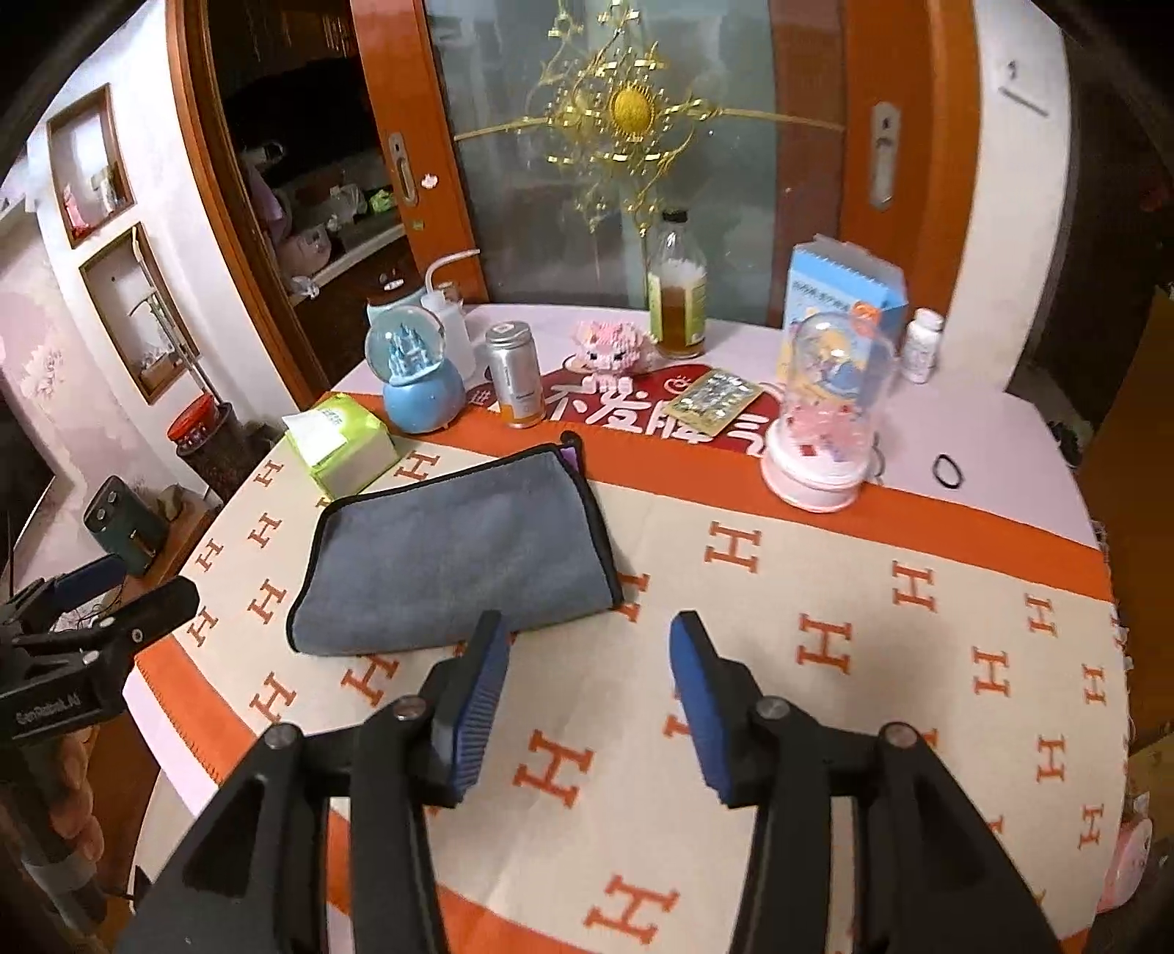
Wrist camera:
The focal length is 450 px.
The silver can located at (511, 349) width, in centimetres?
The silver can located at (511, 349): about 5.1 cm.
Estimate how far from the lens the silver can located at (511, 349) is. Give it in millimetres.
Maybe 433 mm.
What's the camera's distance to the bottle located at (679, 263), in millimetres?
Close to 472 mm.
